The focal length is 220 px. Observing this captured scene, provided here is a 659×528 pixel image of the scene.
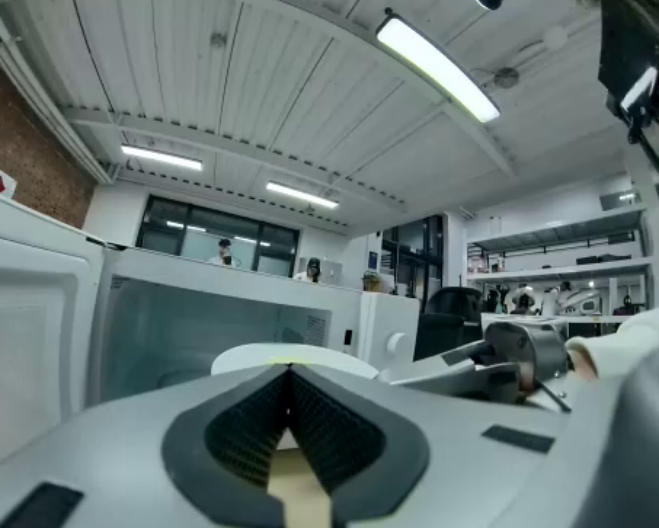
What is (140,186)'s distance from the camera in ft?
10.229

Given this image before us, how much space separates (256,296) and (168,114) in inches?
132.06

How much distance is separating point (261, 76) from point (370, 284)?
13.533 ft

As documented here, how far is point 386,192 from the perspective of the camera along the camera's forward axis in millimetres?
4164

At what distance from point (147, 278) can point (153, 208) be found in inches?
187.74

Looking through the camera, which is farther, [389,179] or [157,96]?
[389,179]

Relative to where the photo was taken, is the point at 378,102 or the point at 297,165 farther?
the point at 297,165

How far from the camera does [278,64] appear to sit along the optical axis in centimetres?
165.6

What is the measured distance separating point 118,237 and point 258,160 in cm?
296.3

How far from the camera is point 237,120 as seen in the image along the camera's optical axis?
2.407 m

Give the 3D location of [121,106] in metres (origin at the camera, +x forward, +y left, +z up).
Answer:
(1.669, 2.578, 2.084)

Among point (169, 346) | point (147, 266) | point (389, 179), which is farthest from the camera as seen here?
point (389, 179)

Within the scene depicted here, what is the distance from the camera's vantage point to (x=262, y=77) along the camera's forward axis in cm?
179.7

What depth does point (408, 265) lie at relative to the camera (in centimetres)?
479.1

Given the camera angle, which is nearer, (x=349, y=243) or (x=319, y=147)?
(x=319, y=147)

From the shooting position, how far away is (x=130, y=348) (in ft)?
0.915

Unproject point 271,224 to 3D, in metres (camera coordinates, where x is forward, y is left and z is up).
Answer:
(4.756, 1.293, 0.893)

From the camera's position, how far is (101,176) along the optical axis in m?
2.376

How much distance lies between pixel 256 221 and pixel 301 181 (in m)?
1.469

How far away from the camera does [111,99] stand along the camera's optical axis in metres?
1.505

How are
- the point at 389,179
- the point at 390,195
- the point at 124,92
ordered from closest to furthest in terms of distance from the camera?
the point at 124,92 < the point at 389,179 < the point at 390,195

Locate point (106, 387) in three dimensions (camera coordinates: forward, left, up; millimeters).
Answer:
(166, 269, -160)

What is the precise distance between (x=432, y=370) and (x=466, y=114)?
2.694 m
